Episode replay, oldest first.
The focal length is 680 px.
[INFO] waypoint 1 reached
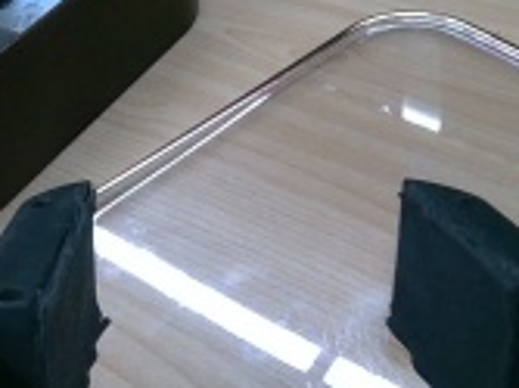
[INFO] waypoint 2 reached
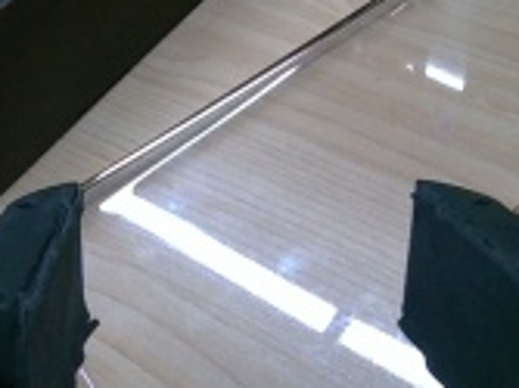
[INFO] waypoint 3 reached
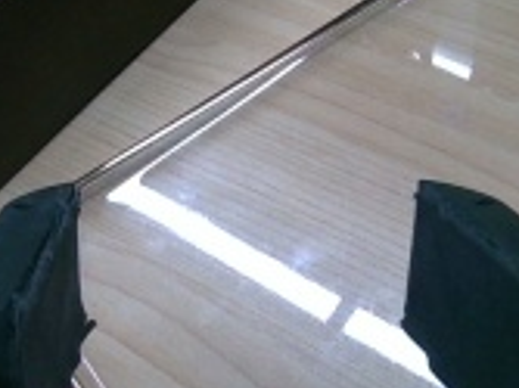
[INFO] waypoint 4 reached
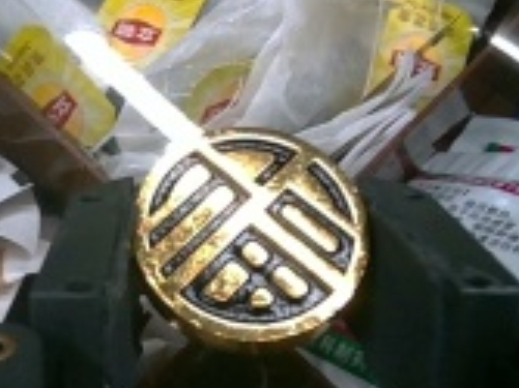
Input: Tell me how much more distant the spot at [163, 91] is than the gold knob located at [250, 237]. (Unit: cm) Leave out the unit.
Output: 6.1
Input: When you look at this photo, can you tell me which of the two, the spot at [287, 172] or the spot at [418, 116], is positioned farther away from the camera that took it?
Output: spot at [418, 116]
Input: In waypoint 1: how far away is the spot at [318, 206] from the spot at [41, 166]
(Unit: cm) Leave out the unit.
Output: 12.1
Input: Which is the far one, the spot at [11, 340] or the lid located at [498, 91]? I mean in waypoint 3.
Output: lid located at [498, 91]
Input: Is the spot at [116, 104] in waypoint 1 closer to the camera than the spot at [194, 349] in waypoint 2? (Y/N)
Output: N
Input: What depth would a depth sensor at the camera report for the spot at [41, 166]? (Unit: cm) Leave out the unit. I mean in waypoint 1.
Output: 28.9
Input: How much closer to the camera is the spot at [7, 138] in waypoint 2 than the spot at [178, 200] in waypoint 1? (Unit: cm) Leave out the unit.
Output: 4.7
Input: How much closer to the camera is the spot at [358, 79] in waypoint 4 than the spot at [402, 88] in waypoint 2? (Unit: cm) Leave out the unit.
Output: 10.3
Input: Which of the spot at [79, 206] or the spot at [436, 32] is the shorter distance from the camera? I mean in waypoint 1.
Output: spot at [79, 206]
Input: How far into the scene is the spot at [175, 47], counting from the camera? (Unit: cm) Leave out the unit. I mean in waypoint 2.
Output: 28.3
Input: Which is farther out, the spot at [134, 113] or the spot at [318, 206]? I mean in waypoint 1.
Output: spot at [134, 113]
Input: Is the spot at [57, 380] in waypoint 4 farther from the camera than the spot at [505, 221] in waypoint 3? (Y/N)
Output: N
